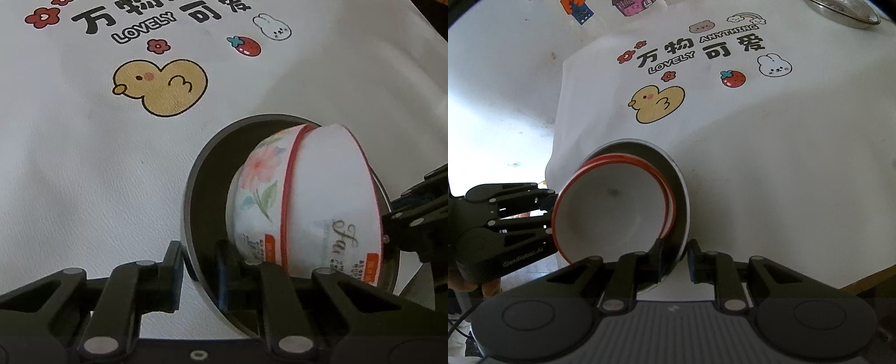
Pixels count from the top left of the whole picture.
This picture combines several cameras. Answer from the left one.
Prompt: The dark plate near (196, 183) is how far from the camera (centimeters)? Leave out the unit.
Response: 15.2

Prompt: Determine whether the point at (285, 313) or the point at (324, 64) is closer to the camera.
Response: point at (285, 313)

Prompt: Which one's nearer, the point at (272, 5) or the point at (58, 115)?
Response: point at (58, 115)

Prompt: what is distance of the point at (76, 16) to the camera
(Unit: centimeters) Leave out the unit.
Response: 24.5

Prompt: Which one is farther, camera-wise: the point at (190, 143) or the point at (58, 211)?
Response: point at (190, 143)

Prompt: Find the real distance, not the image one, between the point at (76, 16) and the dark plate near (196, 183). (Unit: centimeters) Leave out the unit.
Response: 20.9

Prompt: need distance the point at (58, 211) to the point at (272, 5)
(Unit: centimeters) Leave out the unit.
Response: 31.4

